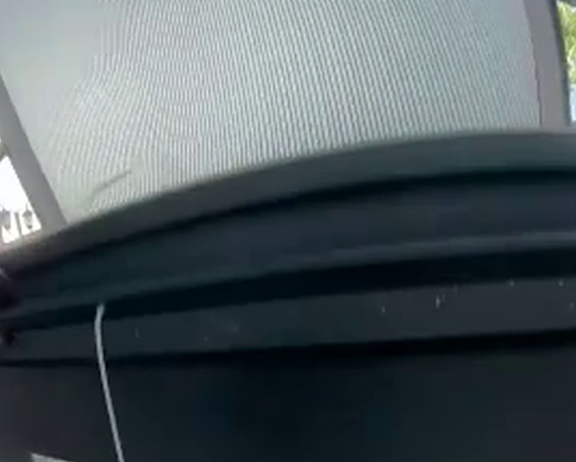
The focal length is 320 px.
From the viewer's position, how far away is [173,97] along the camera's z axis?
1.434 ft

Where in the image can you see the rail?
(433, 314)

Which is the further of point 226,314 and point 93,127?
point 93,127

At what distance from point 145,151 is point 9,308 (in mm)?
384

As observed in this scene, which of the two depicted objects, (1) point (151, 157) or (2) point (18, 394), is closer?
(2) point (18, 394)

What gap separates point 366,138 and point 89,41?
407mm

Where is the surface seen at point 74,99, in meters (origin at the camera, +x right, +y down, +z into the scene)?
(-0.311, -0.225, 0.442)

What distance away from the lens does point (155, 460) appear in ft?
0.358

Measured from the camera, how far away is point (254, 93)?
429 mm

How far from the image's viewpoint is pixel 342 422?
0.107m

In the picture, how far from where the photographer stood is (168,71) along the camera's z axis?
42.7 cm

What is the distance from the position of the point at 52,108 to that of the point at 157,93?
0.191 meters

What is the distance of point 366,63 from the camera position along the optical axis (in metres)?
0.409

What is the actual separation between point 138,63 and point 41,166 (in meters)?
0.252

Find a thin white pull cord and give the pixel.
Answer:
(104, 394)

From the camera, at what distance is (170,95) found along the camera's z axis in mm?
436

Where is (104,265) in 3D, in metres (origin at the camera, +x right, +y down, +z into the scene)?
(-0.071, 0.011, 0.114)

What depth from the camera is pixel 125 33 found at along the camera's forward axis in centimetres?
41.2

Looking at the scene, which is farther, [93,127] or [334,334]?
[93,127]
